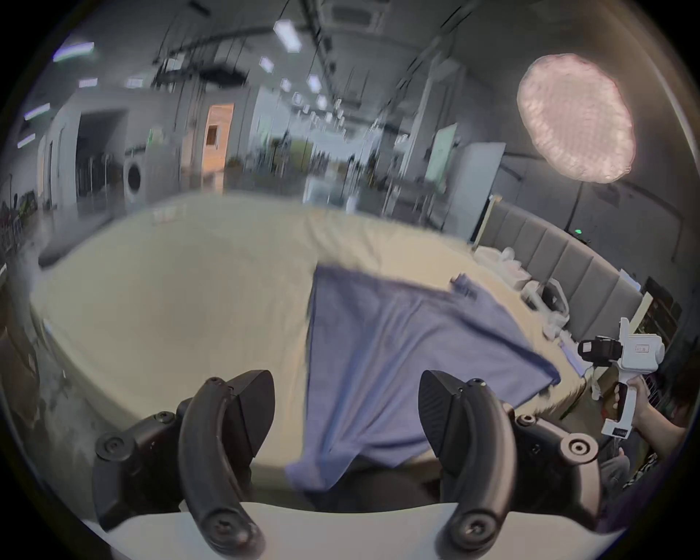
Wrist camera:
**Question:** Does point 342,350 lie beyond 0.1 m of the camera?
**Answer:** Yes.

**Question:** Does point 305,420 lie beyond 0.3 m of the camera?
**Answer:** No.

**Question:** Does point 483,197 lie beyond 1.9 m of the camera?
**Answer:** Yes.

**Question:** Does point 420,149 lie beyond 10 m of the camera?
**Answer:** No.

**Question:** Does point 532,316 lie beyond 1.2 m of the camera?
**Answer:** No.

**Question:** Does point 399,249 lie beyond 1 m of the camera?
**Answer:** No.

